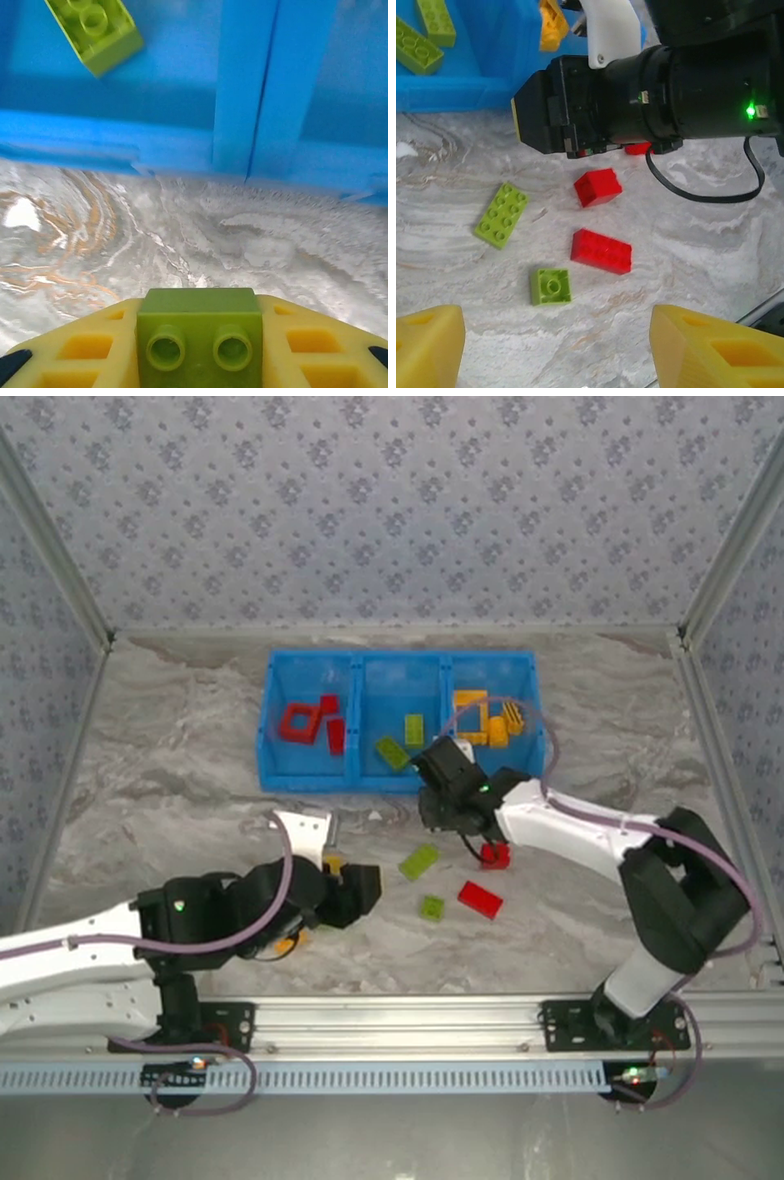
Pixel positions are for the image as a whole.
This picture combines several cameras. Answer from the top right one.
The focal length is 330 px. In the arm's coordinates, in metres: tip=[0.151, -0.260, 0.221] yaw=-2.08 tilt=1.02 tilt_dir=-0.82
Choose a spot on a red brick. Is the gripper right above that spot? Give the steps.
Red brick: at (600, 251)
Going straight down, the gripper lands at: (440, 356)
Offset right in the image ≈ 0.140 m
Offset up in the image ≈ 0.101 m
Image right, in the arm's axes = (cos(yaw), sin(yaw)) = (cos(-2.08), sin(-2.08)) = (-0.487, -0.873)
Image up, in the arm's axes = (-sin(yaw), cos(yaw)) = (0.873, -0.487)
Move = offset right · image right + offset up · image up = 0.140 · (-0.487, -0.873) + 0.101 · (0.873, -0.487) = (0.020, -0.171) m
New position = tip + move = (0.151, -0.260) + (0.020, -0.171) = (0.171, -0.431) m
Length of the move = √(0.020² + (-0.171)²) = 0.172 m
Lined up (within 0.02 m)? 0.172 ≥ 0.02, so no
